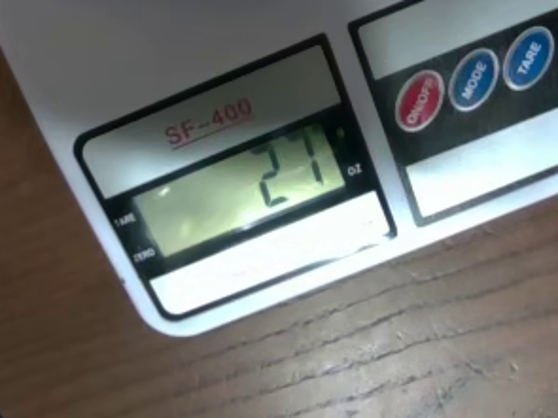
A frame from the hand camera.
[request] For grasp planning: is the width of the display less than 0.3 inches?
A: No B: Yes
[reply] A
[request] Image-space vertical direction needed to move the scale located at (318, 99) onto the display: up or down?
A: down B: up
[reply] A
